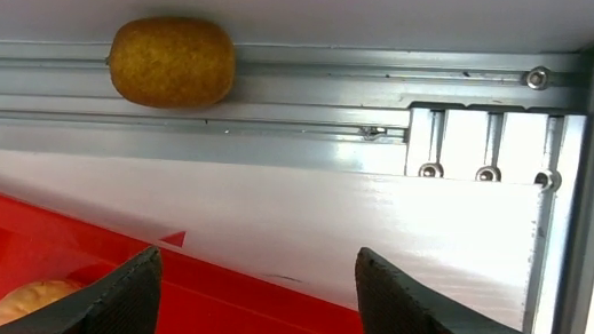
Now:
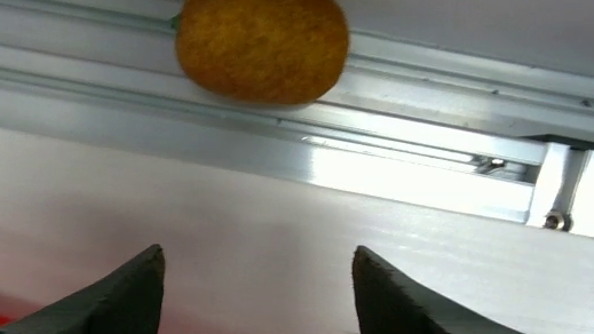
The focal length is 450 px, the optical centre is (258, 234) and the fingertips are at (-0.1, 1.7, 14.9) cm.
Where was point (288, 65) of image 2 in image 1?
[180, 78]
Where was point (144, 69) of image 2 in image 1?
[97, 96]
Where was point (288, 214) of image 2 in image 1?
[222, 185]
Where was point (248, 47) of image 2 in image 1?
[149, 69]
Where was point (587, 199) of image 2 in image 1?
[452, 149]
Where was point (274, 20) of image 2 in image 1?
[162, 48]
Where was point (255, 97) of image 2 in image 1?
[166, 104]
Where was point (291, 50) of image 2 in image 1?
[178, 67]
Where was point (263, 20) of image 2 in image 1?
[155, 49]
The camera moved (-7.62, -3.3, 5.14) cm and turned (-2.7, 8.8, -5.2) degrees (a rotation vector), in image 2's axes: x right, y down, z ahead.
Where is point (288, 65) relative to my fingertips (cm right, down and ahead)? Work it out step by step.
In image 1: (180, 78)
Lens distortion: small
Corrected for the turn = (180, 78) rotated by (2.7, -8.8, 5.2) degrees = (121, 37)
Parallax in x = 121 - 288 = -167 px
Pixels from centre = 121 - 258 = -137 px
Depth = (focal length × move right - pixels from centre × move ahead) / parallax = (450 × (-7.62) - (-137) × 5.14) / (-167) = (-3429 - (-704.18)) / (-167) = -2724.82 / (-167) = 16.3 cm
Right of the camera = (x - centre x) × depth / focal length = (288 - 258) × 16.3 / 450 = 1.1 cm
Down from the camera = (y - centre y) × depth / focal length = (65 - 234) × 16.3 / 450 = -6.1 cm
From the fingertips = (right, down, depth) - fingertips = (1.1, -6.1, 16.3) - (-0.1, 1.7, 14.9) = (1.2, -7.8, 1.4) cm
Between the fingers? no
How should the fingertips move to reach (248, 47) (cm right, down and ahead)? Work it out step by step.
In image 1: (149, 69)
Lens distortion: small
Corrected for the turn = (149, 69) rotated by (2.7, -8.8, 5.2) degrees = (87, 22)
Parallax in x = 87 - 248 = -161 px
Pixels from centre = 87 - 258 = -171 px
Depth = (focal length × move right - pixels from centre × move ahead) / parallax = (450 × (-7.62) - (-171) × 5.14) / (-161) = (-3429 - (-878.94)) / (-161) = -2550.06 / (-161) = 15.8 cm
Right of the camera = (x - centre x) × depth / focal length = (248 - 258) × 15.8 / 450 = -0.4 cm
Down from the camera = (y - centre y) × depth / focal length = (47 - 234) × 15.8 / 450 = -6.6 cm
From the fingertips = (right, down, depth) - fingertips = (-0.4, -6.6, 15.8) - (-0.1, 1.7, 14.9) = (-0.3, -8.3, 0.9) cm
Between the fingers? no
